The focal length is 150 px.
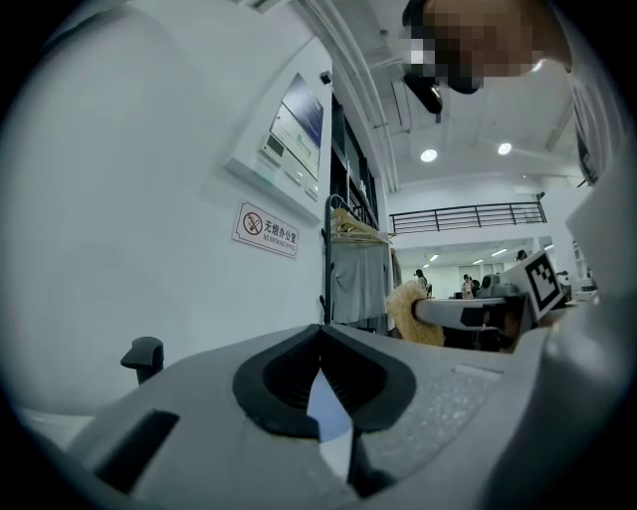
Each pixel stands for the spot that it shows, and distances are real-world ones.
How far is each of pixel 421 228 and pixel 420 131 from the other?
10.024ft

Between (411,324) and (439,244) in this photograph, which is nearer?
(411,324)

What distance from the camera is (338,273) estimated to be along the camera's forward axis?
3.391 feet

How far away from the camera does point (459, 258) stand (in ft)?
15.409

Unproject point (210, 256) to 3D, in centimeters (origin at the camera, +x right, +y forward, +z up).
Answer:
(-23.6, 28.7, -0.8)

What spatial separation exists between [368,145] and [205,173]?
14.111 ft

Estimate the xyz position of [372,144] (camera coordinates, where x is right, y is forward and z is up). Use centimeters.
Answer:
(140.2, 331.1, 281.4)

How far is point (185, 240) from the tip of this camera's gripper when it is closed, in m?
0.314

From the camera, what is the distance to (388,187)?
5061mm

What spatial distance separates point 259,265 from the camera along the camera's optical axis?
1.320ft

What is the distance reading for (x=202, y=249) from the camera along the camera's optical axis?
0.273 meters

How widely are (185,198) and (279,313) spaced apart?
396mm

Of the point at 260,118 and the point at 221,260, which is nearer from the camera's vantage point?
the point at 221,260

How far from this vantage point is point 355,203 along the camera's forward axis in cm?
247.5

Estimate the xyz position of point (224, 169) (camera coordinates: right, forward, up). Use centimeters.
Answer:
(-23.9, 31.6, 21.0)

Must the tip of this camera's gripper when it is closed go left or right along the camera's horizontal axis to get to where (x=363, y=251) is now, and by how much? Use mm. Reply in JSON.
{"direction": "right", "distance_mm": 286}

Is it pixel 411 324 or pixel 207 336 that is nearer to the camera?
pixel 411 324

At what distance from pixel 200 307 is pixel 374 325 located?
1223 millimetres

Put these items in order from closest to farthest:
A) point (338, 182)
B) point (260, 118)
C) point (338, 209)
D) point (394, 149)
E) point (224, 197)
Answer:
point (224, 197)
point (260, 118)
point (338, 209)
point (338, 182)
point (394, 149)

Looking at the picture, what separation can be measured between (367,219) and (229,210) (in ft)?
9.886

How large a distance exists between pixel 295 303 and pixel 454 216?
596.0cm

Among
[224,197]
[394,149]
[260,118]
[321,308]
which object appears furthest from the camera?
[394,149]

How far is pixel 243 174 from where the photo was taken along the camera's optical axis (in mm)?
349

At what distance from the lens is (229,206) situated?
0.332 meters

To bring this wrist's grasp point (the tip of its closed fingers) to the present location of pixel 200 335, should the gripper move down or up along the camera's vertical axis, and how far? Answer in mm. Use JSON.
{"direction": "down", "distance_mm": 119}

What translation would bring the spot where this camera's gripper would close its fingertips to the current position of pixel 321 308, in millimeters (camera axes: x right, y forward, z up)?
(5, 519, -188)

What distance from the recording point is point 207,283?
276 millimetres
